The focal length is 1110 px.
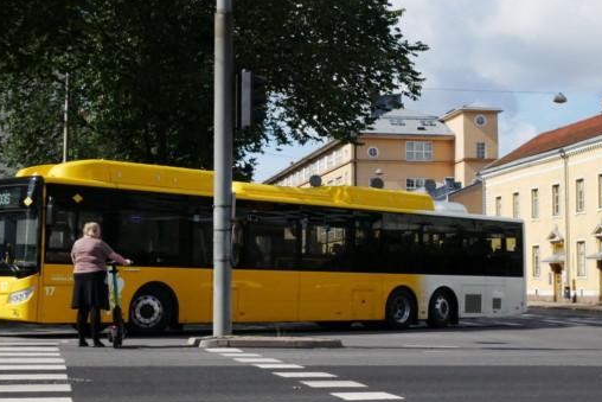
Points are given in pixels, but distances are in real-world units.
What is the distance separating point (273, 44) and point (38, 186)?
13539 mm

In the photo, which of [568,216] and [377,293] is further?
[568,216]

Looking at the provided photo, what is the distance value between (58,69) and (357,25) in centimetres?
881

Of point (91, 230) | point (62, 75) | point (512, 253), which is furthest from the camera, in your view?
point (62, 75)

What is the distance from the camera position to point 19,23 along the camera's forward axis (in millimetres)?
27783

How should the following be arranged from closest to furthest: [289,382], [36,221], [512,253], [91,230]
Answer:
1. [289,382]
2. [91,230]
3. [36,221]
4. [512,253]

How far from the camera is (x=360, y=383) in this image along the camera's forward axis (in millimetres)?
10959

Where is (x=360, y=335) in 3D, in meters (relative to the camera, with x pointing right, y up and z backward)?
(1.20, -2.69, -22.35)

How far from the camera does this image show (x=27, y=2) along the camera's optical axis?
27.4m

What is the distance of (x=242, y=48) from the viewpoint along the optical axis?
31005mm

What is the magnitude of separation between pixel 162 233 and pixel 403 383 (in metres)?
10.6

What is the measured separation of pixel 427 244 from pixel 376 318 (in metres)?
2.57

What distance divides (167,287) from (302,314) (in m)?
3.43

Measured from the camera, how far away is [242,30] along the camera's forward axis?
102 ft

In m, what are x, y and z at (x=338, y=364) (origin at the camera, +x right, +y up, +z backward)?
(0.43, -1.91, -12.96)

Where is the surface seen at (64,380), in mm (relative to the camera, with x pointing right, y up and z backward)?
(-2241, -1696, -10559)

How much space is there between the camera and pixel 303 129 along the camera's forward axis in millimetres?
34021

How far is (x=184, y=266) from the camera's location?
21.3m

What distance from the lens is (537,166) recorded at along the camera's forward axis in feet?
223

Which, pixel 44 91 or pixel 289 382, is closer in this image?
pixel 289 382

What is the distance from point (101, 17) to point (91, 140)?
9326mm

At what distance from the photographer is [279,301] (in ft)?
74.8

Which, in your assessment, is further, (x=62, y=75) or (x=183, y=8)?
(x=62, y=75)
